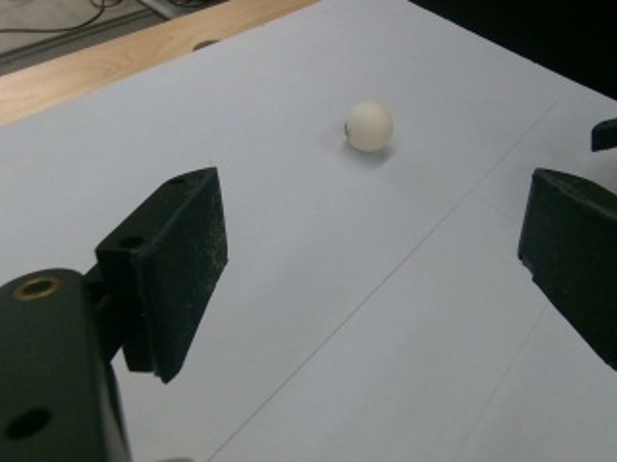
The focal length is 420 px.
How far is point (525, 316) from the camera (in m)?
0.28
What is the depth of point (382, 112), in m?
0.33
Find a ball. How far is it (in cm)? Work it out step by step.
Location: (369, 126)
Edge pixels: (368, 102), (368, 153)
Apparent size = 153 - 102 = 51 px
Physical size: about 3.9 cm
Distance from the camera = focal length * physical size / apparent size = 420 * 3.9 / 51 = 32.1 cm
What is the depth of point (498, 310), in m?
0.28
